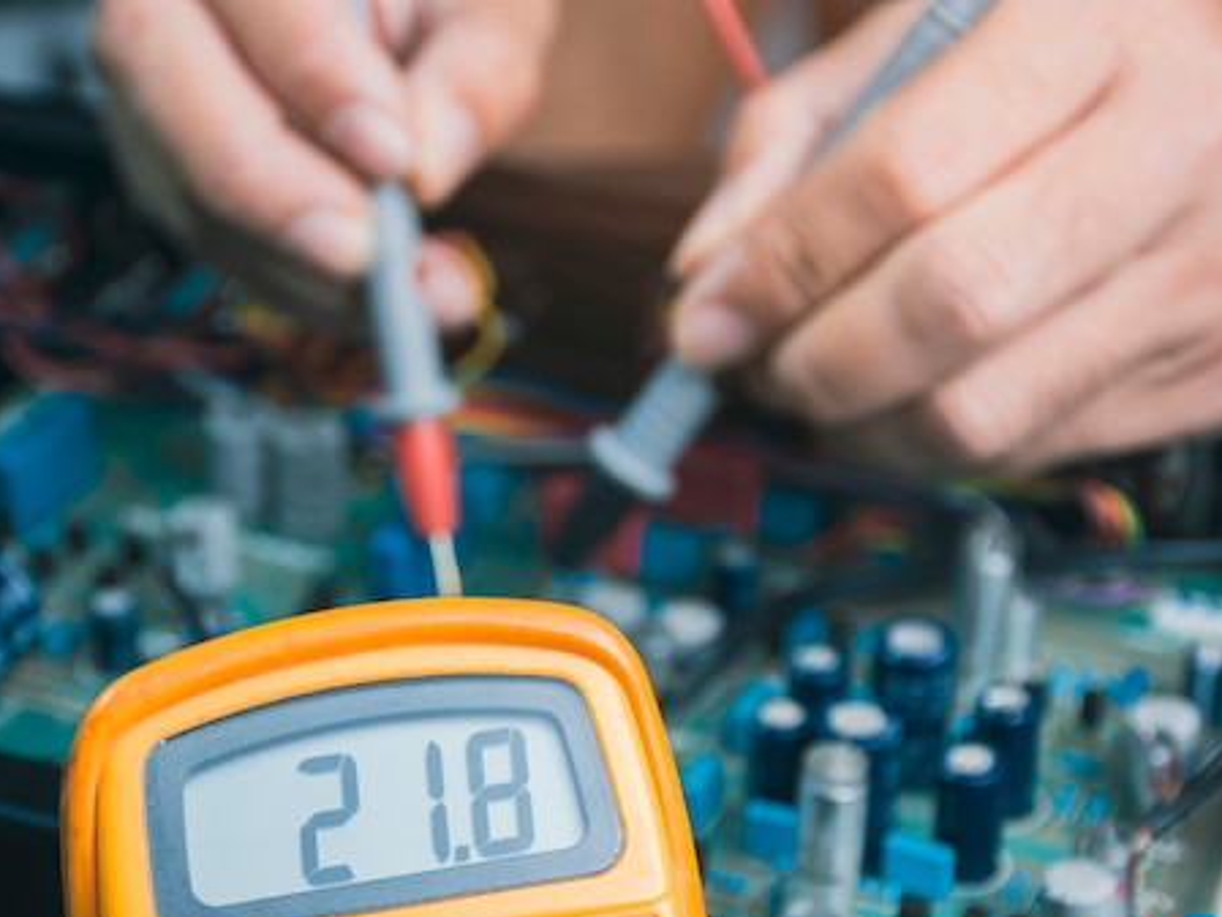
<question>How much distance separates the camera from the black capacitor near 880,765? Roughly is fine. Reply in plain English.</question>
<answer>It's about 16 inches away.</answer>
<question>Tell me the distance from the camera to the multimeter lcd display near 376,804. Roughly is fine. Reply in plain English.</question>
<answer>Close to 14 inches.</answer>
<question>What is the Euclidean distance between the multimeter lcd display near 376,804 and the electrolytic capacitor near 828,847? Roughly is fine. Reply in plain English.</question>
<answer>About 3 inches.</answer>
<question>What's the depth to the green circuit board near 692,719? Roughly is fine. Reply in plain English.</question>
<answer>17 inches.</answer>
